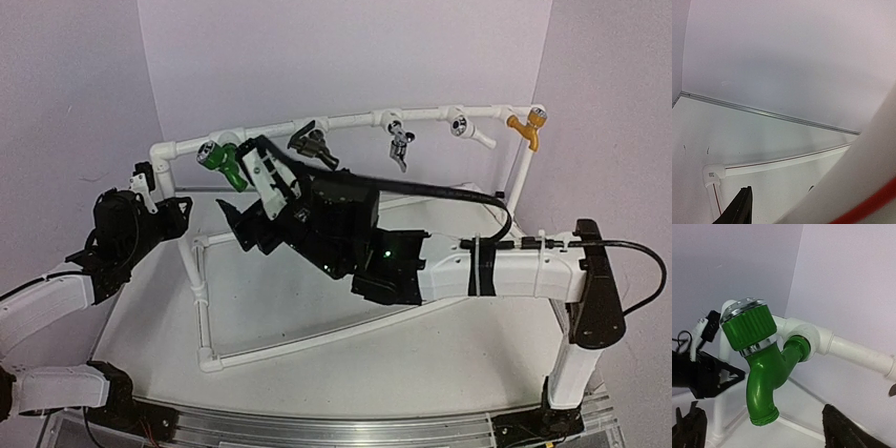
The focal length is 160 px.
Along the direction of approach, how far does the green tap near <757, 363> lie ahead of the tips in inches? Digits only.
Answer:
2.0
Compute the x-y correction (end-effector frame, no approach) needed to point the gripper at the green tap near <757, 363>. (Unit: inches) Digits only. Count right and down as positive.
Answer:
-0.3, -0.2
